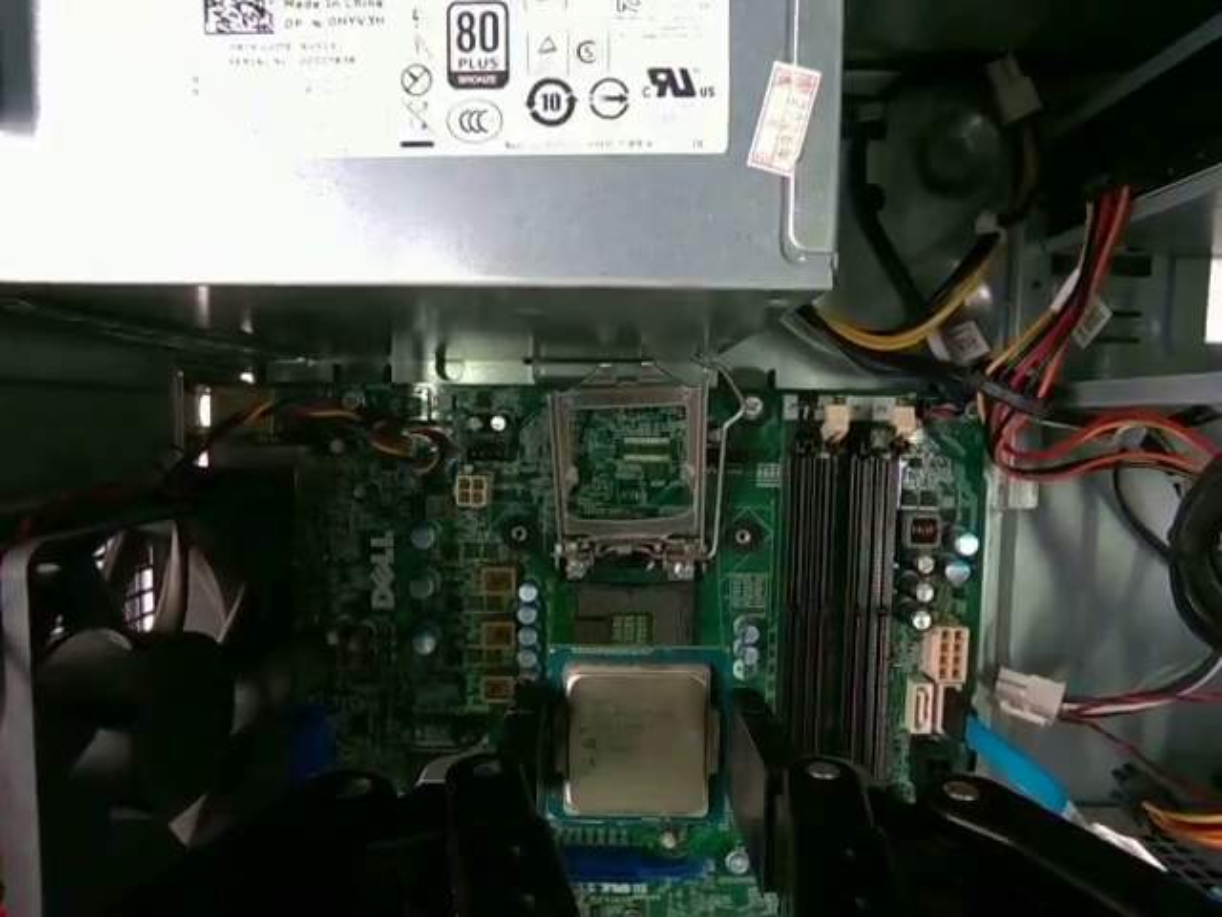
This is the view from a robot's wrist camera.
How wide must the gripper open to fit around the socket?
A) 44 mm
B) 22 mm
C) 11 mm
A
Which is at a greater distance from the camera, the power supply or the cpu?
A) the cpu
B) the power supply
A
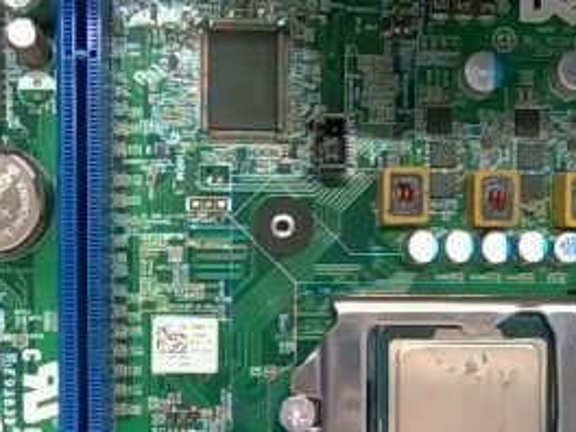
How wide must the gripper open to fit around the dark square chip?
A) 17 mm
B) 47 mm
C) 79 mm
D) 28 mm
A
